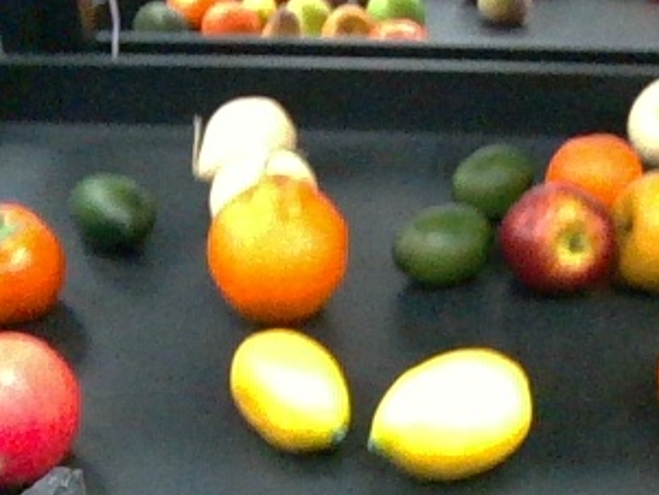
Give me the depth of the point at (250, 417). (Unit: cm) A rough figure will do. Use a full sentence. Looking through the camera, the point at (250, 417) is about 50 cm away.
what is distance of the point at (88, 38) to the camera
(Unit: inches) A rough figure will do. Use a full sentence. Seen from the camera, the point at (88, 38) lies at a depth of 45 in.
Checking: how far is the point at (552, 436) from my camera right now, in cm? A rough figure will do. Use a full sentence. The distance from the camera to the point at (552, 436) is 50 cm.
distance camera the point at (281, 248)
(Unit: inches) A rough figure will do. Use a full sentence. The point at (281, 248) sits 23 in from the camera.
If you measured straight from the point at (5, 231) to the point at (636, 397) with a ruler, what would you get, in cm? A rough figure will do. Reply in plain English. Straight-line distance, the point at (5, 231) to the point at (636, 397): 44 cm.
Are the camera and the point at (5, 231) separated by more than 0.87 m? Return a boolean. false
